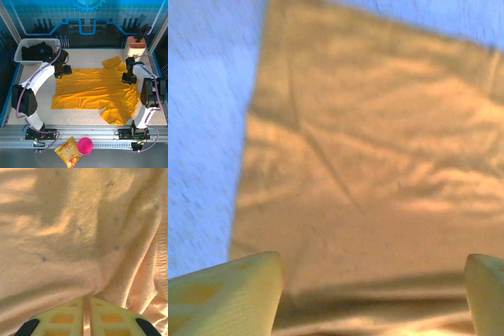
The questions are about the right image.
Question: Work out how far left or right the cloth at (411, 175) is from the claw.
[A] 34mm left
[B] 34mm right
Answer: B

Question: How far in front of the end effector tip, along its axis, is the cloth at (411, 175)?
[A] 147mm
[B] 59mm
[C] 37mm
[D] 93mm
Answer: A

